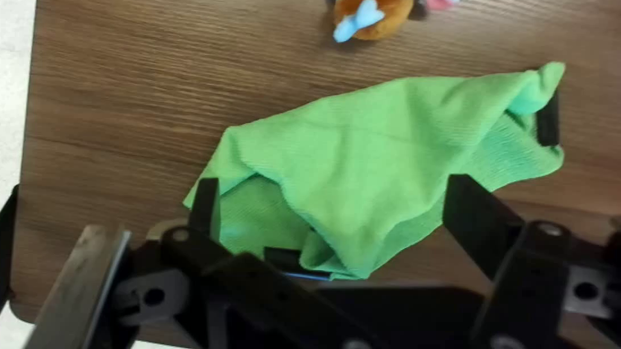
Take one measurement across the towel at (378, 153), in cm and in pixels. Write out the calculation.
Actual size ≈ 11.7 cm
Opposite edges: (362, 88), (403, 249)
Size in pixels = √((403 - 362)² + (249 - 88)²) = 166 px
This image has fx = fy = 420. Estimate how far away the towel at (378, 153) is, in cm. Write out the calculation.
Distance from the camera = focal length · actual size / size in pixels = 420 · 11.7 / 166 = 29.6 cm
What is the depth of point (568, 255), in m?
0.110
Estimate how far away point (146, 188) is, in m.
0.308
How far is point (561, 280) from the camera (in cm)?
9.3
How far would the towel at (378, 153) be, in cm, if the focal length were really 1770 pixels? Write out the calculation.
Distance from the camera = focal length · actual size / size in pixels = 1770 · 11.7 / 166 = 124.8 cm
